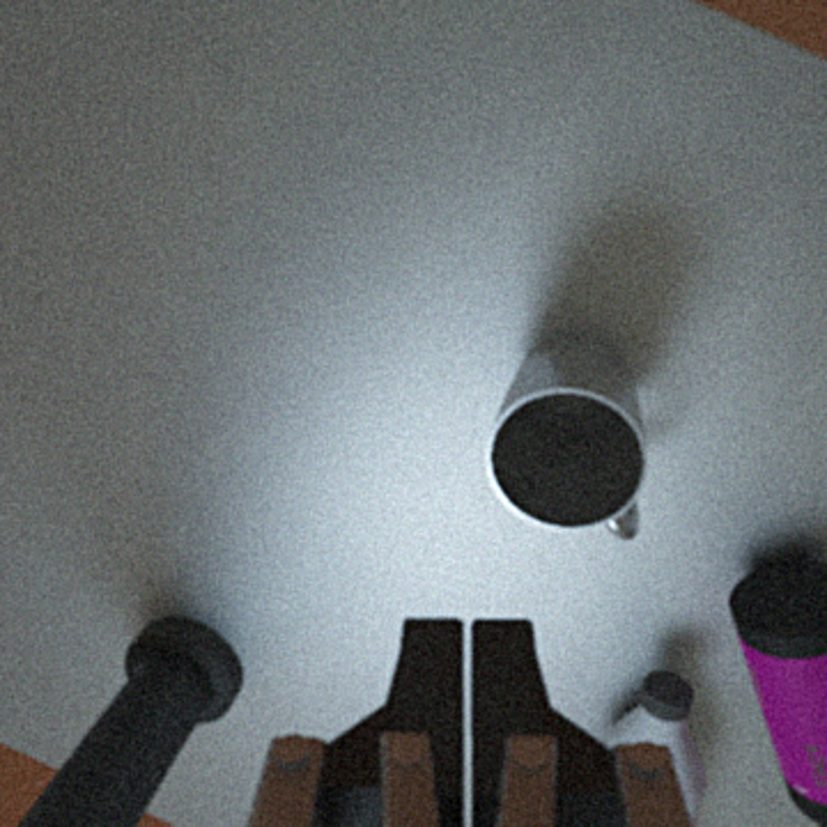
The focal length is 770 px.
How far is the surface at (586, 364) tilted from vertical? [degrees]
2°.
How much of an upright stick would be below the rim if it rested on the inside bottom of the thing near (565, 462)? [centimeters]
8.8 cm.
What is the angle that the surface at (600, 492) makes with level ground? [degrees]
89°.
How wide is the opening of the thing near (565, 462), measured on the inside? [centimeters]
7.0 cm.
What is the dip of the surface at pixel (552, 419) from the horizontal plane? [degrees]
1°.
